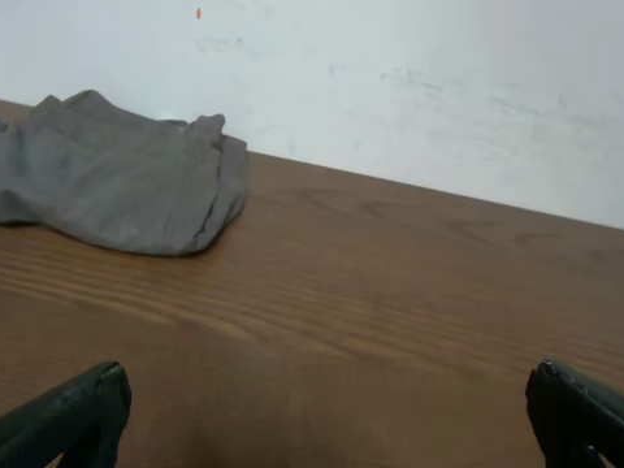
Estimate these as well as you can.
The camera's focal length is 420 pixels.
- Between the spot at (199,254) and the white wall seen at (458,91), how much farther out is the latter, in millimeters? Roughly is fine.
- 138 millimetres
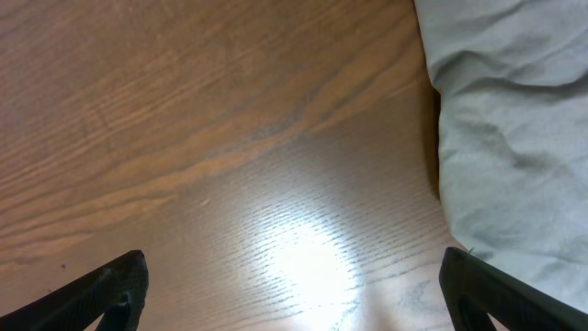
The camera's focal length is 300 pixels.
- Between the pale garment seen at (519,165) and the spot at (32,47), how much farther out is the latter, in millimeters? Roughly is fine.
- 41 millimetres
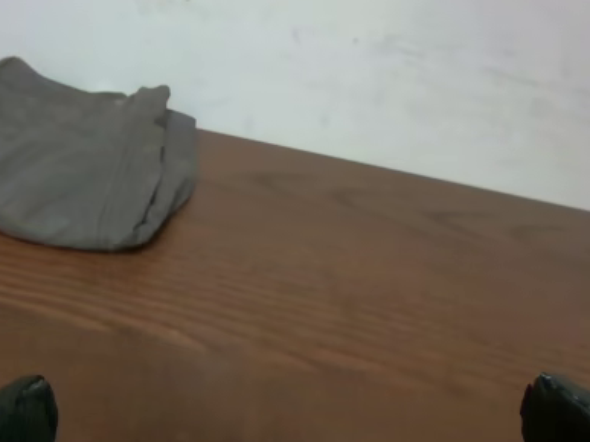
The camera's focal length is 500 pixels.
- Between the spot at (407,246) and the white wall seen at (410,58), how much farther out is the latter, in millimeters? Roughly is fine.
- 73 millimetres
